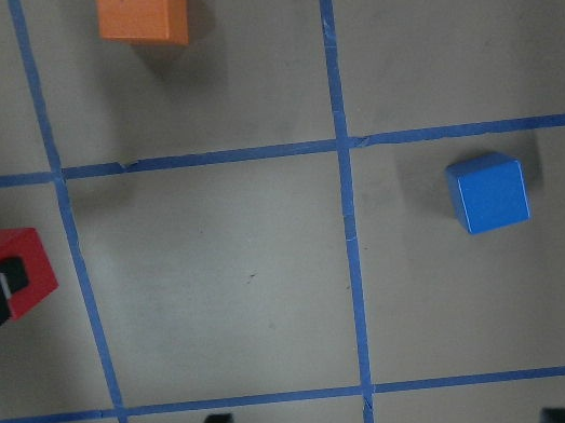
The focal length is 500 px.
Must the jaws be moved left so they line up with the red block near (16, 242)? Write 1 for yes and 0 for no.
1
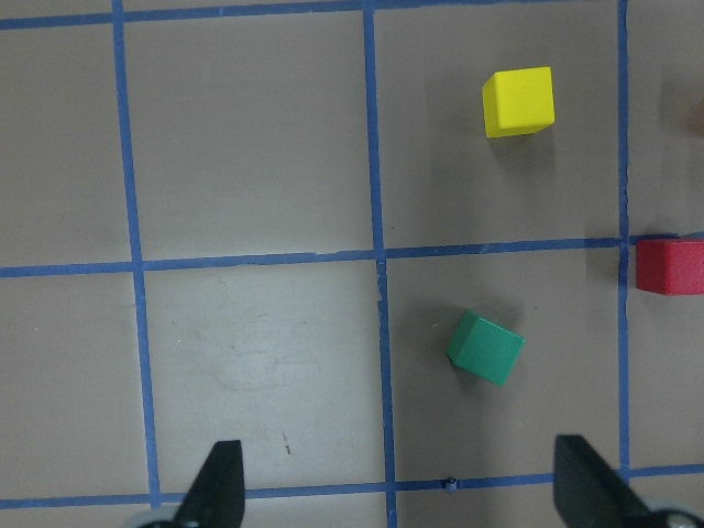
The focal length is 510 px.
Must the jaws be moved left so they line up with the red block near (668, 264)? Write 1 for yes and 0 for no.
0
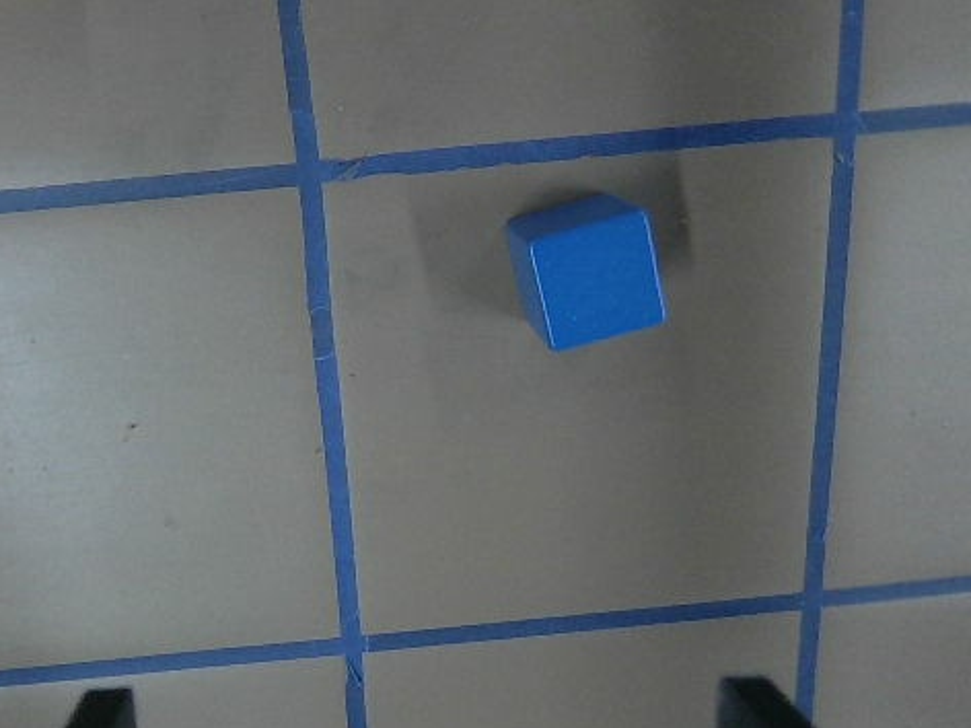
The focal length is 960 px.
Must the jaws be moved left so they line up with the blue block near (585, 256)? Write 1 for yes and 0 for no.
0
